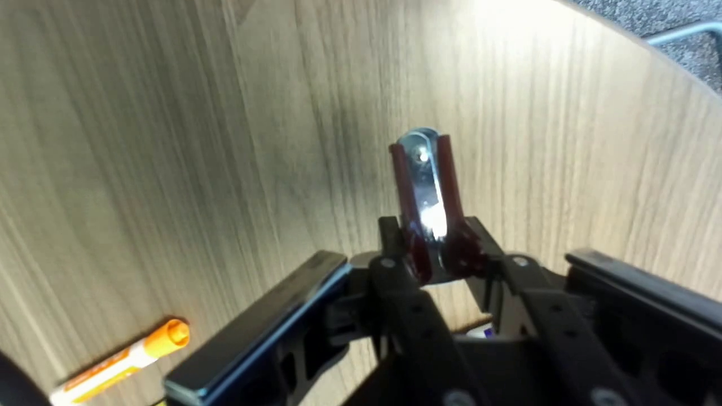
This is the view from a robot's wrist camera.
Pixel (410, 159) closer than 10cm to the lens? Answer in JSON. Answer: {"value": false}
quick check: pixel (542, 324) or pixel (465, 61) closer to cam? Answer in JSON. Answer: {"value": "pixel (542, 324)"}
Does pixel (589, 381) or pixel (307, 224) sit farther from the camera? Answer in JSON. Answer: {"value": "pixel (307, 224)"}
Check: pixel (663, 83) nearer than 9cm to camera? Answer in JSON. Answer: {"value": false}
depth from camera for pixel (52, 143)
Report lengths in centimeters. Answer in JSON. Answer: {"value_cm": 22.1}
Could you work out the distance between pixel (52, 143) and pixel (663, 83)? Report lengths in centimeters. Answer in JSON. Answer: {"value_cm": 31.3}
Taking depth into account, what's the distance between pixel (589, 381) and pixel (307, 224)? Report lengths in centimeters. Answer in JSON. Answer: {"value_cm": 18.1}
